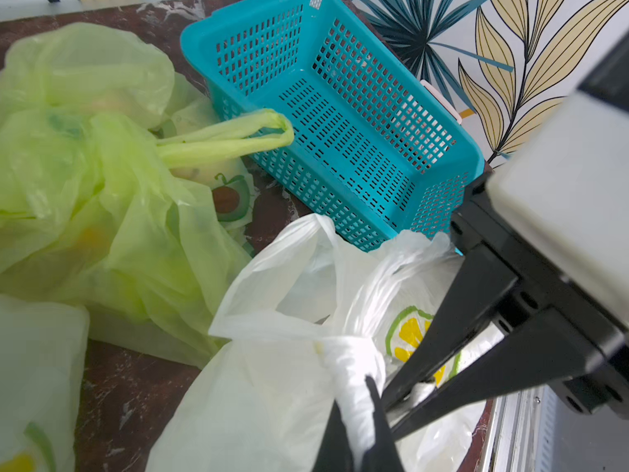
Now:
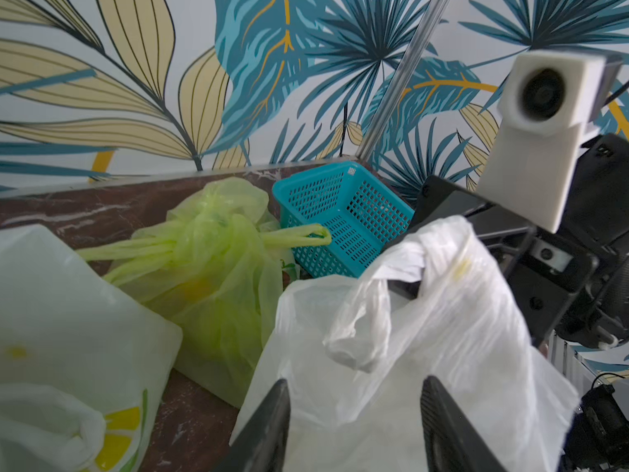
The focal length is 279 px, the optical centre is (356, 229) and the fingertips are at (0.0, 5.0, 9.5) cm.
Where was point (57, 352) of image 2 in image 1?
out of view
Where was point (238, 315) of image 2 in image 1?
[159, 281]
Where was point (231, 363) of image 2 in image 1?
[172, 330]
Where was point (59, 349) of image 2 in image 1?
out of view
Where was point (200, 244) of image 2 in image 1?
[40, 183]
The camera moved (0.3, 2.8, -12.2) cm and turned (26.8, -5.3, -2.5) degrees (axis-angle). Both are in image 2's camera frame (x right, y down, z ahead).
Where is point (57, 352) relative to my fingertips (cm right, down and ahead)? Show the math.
Same point in image 1: out of view, so can't triangulate
Depth ≈ 20.2 cm
Right of the camera ≈ -21.7 cm
Down from the camera ≈ 8.4 cm
Offset = (right, down, depth) - fingertips = (-21.7, 8.4, 20.2) - (0.0, 5.0, 9.5) = (-21.7, 3.4, 10.7) cm
Between the fingers? no
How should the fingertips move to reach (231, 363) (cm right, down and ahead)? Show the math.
Same point in image 1: (172, 330)
Lens distortion: small
Corrected for the turn = (172, 330) rotated by (-26.8, 5.3, 2.5) degrees = (145, 497)
Disparity in y = 497 - 363 = 134 px
Pixels from centre = 497 - 229 = 268 px
Depth = (focal length × move down - pixels from centre × move ahead) / disparity = (279 × 2.8 - 268 × (-12.2)) / 134 = (781.2 - (-3269.6)) / 134 = 4050.8 / 134 = 30.2 cm
Right of the camera ≈ -13.6 cm
Down from the camera ≈ 13.6 cm
Offset = (right, down, depth) - fingertips = (-13.6, 13.6, 30.2) - (0.0, 5.0, 9.5) = (-13.6, 8.6, 20.7) cm
Between the fingers? no
